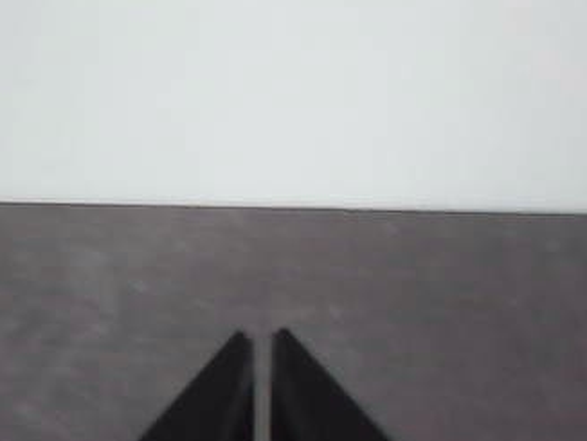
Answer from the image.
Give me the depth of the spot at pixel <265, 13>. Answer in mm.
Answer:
698
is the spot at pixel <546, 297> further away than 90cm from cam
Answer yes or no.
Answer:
no
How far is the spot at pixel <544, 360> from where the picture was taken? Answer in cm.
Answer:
53.3
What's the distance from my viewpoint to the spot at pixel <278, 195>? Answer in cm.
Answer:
76.7
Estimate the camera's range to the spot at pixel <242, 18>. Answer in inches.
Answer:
27.6
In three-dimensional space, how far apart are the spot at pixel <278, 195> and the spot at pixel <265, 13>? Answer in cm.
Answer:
17.2
